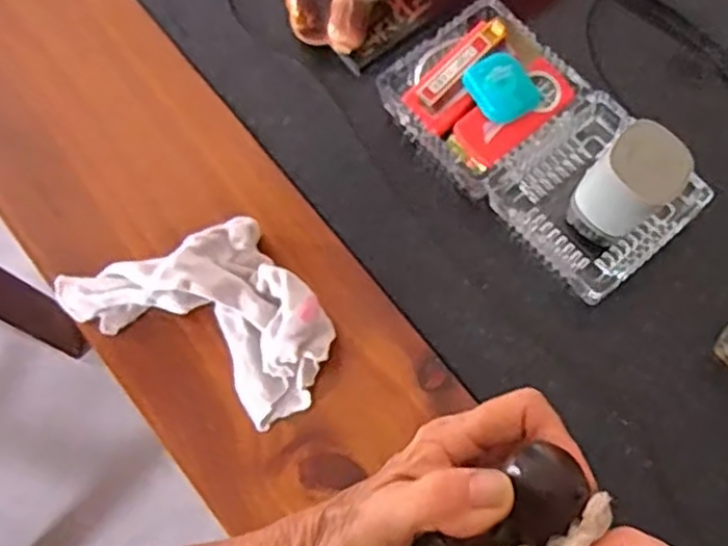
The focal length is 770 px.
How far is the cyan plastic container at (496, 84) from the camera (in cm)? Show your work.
Opposite edges: (480, 59), (522, 116)
Real size ~ 5.2 cm
Size in the image = sqrt((522 - 480)**2 + (116 - 59)**2) = 71 px
Depth = focal length * real size / size in the image = 770 * 5.2 / 71 = 56.4 cm
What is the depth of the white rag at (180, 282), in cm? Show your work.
Opposite edges: (61, 275), (294, 414)
Real size ~ 19.5 cm
Size in the image = sqrt((294 - 61)**2 + (414 - 275)**2) = 271 px
Depth = focal length * real size / size in the image = 770 * 19.5 / 271 = 55.4 cm
